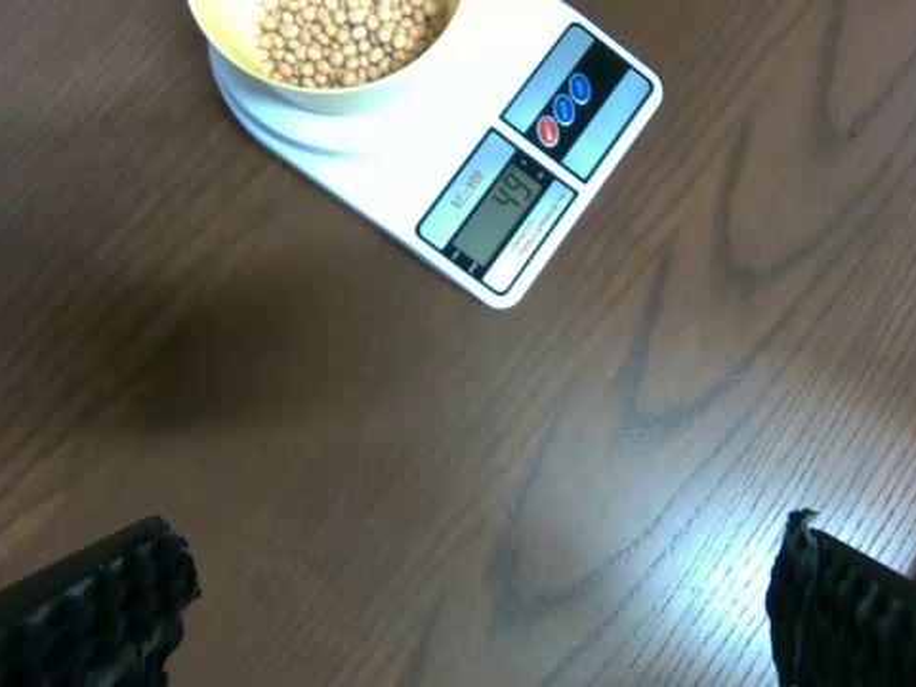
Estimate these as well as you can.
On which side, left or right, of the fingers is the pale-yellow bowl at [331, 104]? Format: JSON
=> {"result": "left"}
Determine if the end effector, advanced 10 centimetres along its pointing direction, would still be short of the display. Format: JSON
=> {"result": true}
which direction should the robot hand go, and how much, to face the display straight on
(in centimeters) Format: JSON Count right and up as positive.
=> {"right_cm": 1.3, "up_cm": 0.1}
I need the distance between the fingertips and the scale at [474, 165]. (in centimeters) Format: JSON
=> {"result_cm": 24.8}
